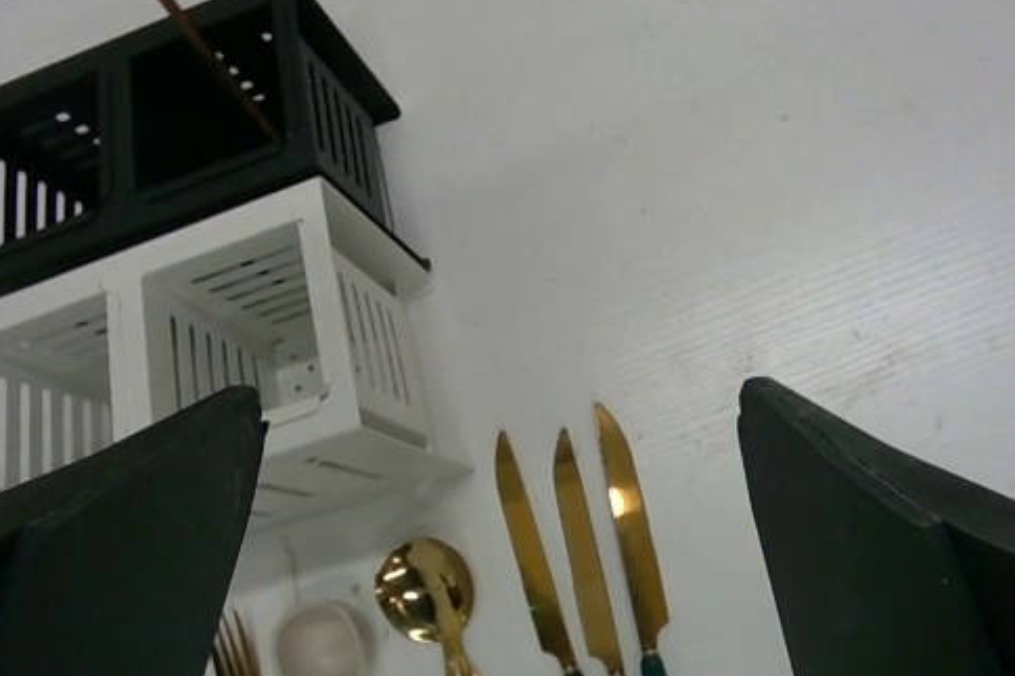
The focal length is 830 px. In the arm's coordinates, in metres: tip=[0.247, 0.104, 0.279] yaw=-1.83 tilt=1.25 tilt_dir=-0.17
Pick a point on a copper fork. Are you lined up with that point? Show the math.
Copper fork: at (233, 649)
Where the gripper would land, going straight down: (674, 530)
Gap right in the picture ≈ -0.226 m
Gap up in the picture ≈ -0.052 m
Picture right, in the arm's axes = (cos(yaw), sin(yaw)) = (cos(-1.83), sin(-1.83)) = (-0.256, -0.967)
Picture up, in the arm's axes = (-sin(yaw), cos(yaw)) = (0.967, -0.256)
Move = gap right * picture right + gap up * picture up = -0.226 * (-0.256, -0.967) + (-0.052) * (0.967, -0.256) = (0.008, 0.232) m
Goal = tip + move = (0.247, 0.104) + (0.008, 0.232) = (0.255, 0.336) m
Distance to move = sqrt(0.008^2 + 0.232^2) = 0.232 m
Lined up (within 0.02 m)? 0.232 >= 0.02, so no
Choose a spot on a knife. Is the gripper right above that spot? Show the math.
Knife: at (622, 482)
Where the gripper would land, going straight down: (674, 530)
Gap right in the picture ≈ -0.023 m
Gap up in the picture ≈ 0.023 m
Picture right, in the arm's axes = (cos(yaw), sin(yaw)) = (cos(-1.83), sin(-1.83)) = (-0.256, -0.967)
Picture up, in the arm's axes = (-sin(yaw), cos(yaw)) = (0.967, -0.256)
Move = gap right * picture right + gap up * picture up = -0.023 * (-0.256, -0.967) + 0.023 * (0.967, -0.256) = (0.028, 0.016) m
Goal = tip + move = (0.247, 0.104) + (0.028, 0.016) = (0.275, 0.120) m
Distance to move = sqrt(0.028^2 + 0.016^2) = 0.032 m
Lined up (within 0.02 m)? 0.032 >= 0.02, so no
